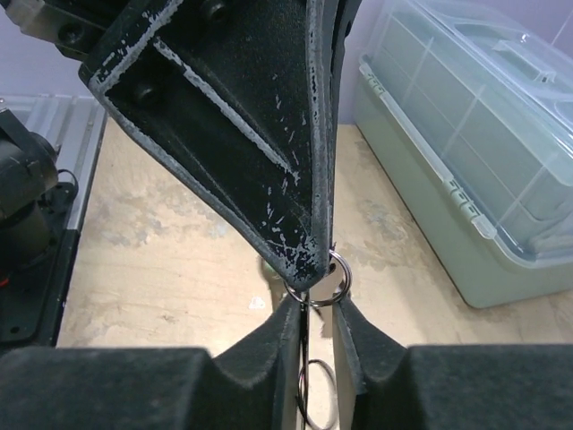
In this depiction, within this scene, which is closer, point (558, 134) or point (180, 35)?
point (180, 35)

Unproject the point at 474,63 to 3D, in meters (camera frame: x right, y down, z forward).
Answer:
(0.200, -0.162, 0.398)

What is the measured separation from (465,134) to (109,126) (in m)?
0.481

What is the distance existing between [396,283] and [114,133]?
0.437 metres

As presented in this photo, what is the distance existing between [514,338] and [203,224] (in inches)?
15.01

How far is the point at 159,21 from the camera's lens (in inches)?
3.86

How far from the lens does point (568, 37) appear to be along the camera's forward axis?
0.633 meters

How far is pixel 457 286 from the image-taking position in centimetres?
44.4

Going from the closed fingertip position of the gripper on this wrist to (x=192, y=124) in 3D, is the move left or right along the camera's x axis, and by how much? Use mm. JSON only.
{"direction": "left", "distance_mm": 39}

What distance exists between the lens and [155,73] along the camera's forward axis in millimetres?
109

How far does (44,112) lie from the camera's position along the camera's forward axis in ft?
1.902

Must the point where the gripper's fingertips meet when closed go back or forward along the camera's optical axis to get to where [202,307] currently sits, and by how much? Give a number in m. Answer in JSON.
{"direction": "forward", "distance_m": 0.249}

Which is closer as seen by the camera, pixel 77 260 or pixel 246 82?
pixel 246 82

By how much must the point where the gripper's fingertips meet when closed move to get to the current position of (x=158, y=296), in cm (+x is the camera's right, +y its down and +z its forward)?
(-13.9, 5.3, 25.3)

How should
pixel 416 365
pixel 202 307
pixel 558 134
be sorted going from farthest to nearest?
1. pixel 202 307
2. pixel 558 134
3. pixel 416 365

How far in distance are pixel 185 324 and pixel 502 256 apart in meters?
0.311

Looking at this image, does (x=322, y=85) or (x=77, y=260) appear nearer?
(x=322, y=85)

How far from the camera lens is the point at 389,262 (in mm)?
468

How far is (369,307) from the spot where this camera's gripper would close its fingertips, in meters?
0.291

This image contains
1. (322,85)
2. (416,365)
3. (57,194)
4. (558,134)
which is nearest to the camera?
(416,365)

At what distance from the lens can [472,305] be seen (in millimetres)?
422

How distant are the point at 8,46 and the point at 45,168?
0.332 metres

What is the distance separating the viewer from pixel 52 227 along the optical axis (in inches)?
16.97

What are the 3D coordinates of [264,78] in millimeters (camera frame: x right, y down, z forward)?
(-6, -36, 105)

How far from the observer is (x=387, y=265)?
0.463m

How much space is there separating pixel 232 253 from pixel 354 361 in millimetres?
382

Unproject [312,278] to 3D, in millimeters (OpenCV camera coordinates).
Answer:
(8, 19, 117)
